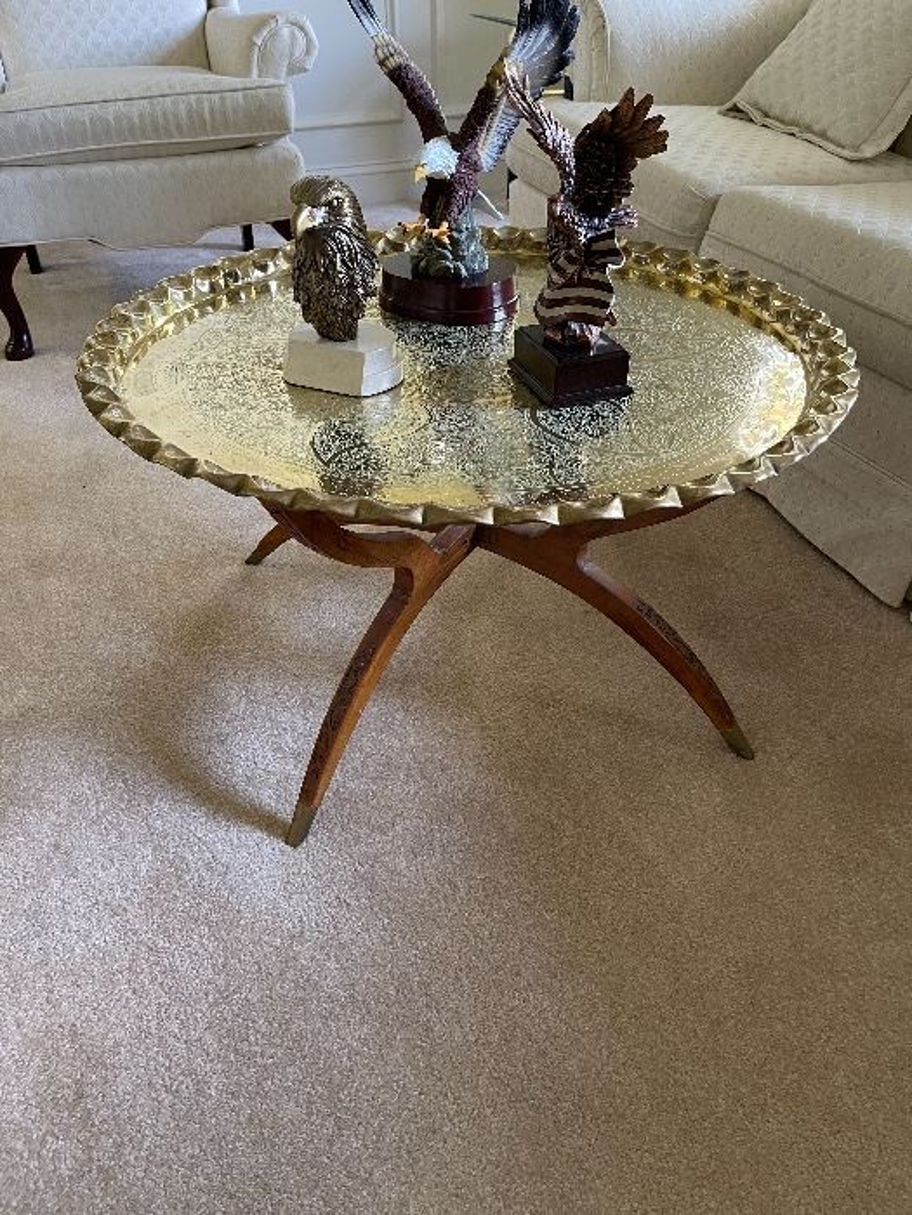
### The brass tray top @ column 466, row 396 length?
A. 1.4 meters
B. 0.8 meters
B.

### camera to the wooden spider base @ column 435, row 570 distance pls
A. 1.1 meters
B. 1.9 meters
B.

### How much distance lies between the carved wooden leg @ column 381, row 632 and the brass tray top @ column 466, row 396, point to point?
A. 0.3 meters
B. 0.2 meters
A.

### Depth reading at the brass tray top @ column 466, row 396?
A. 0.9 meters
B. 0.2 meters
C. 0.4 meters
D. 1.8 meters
D.

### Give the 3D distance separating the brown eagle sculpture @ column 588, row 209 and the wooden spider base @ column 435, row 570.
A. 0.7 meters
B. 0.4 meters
B.

